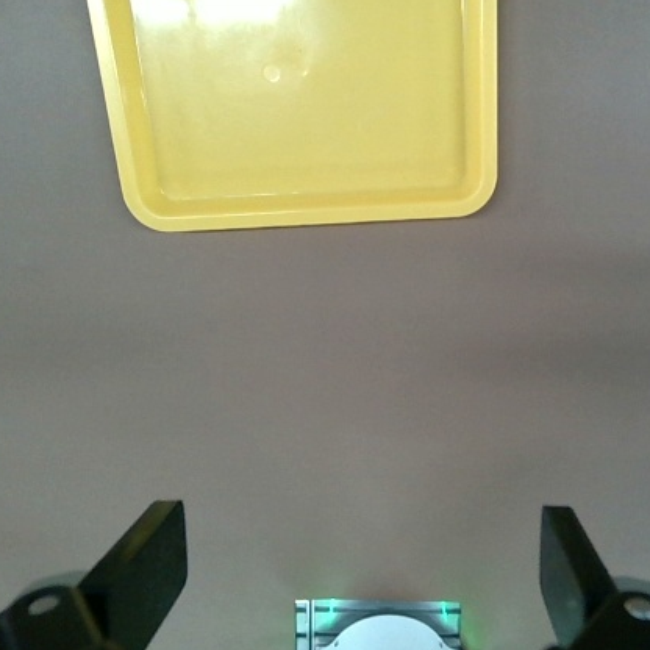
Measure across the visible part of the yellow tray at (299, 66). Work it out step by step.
Real span ≈ 33.4 cm
Edge pixels: (102, 75), (496, 75)
Apparent span = 496 - 102 = 394 px
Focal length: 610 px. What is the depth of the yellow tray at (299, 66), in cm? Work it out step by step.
Distance from the camera = focal length × real span / apparent span = 610 × 33.4 / 394 = 51.7 cm
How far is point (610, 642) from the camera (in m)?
0.096
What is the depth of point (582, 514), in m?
0.690
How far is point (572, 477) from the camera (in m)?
0.674
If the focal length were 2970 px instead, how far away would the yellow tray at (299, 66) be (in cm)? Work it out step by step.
Distance from the camera = focal length × real span / apparent span = 2970 × 33.4 / 394 = 251.8 cm
